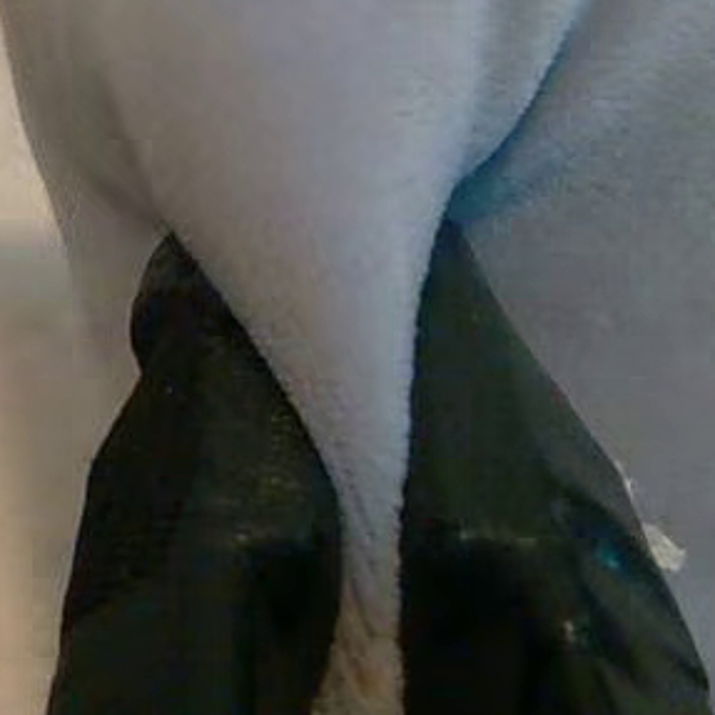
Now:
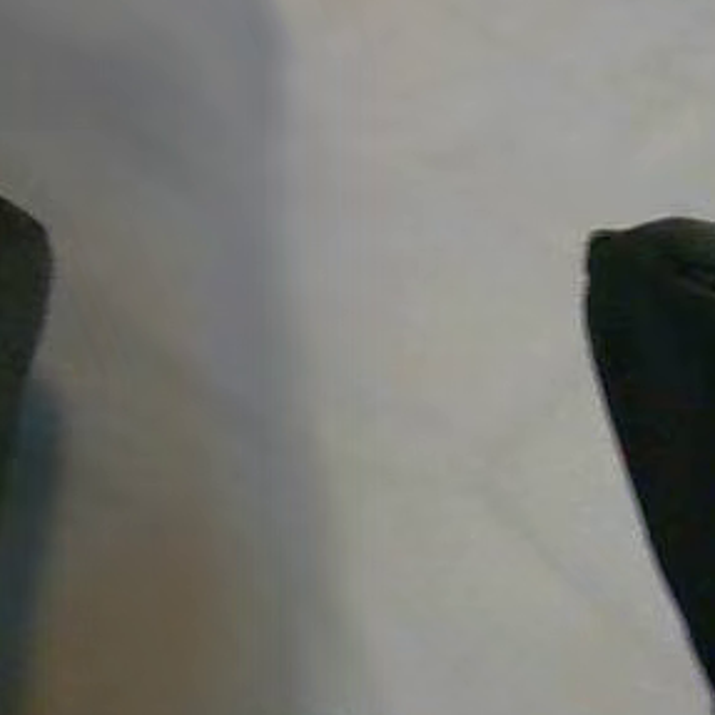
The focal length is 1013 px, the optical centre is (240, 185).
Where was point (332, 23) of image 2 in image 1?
hidden
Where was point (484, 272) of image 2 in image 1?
hidden
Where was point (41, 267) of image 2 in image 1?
on the gripper
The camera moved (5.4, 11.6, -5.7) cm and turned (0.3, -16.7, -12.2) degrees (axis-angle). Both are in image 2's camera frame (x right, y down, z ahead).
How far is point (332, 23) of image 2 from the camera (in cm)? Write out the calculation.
Match in image 1: hidden, so can't triangulate
Estimated depth ≈ 44.7 cm
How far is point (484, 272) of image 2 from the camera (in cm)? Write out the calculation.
Match in image 1: hidden, so can't triangulate
Estimated depth ≈ 32.2 cm
